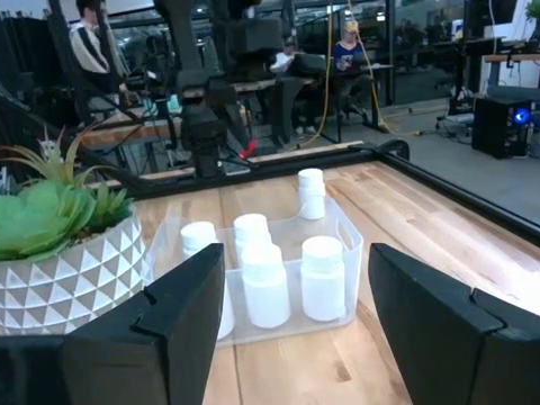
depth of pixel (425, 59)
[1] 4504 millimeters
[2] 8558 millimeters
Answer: 1
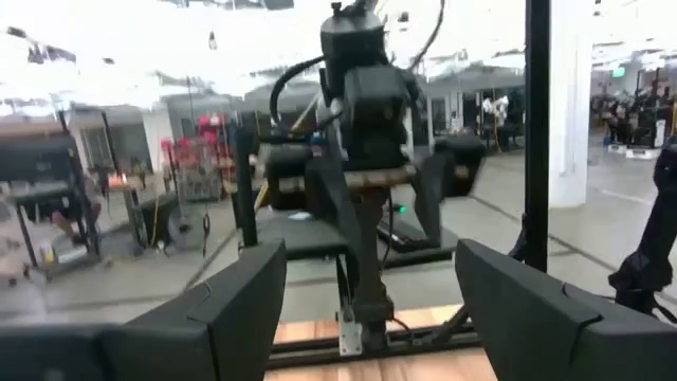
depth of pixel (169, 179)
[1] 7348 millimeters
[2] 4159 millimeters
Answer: 2
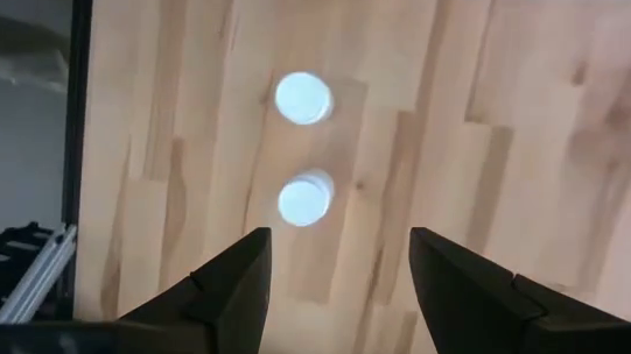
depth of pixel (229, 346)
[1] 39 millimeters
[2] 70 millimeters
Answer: 2
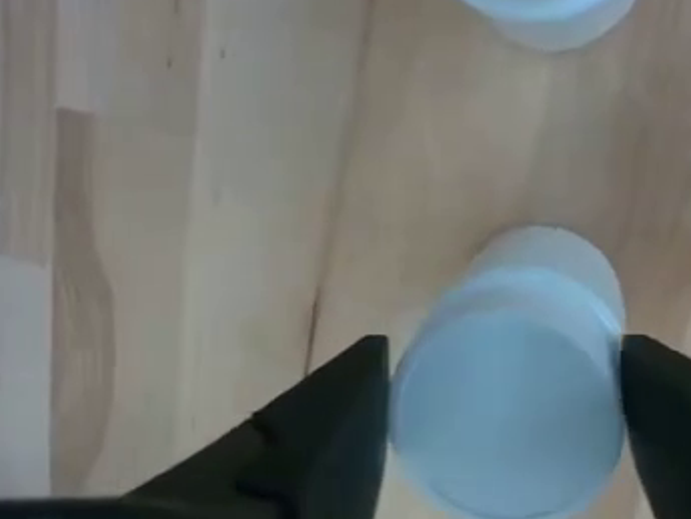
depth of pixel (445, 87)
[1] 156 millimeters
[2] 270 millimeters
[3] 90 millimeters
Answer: 1
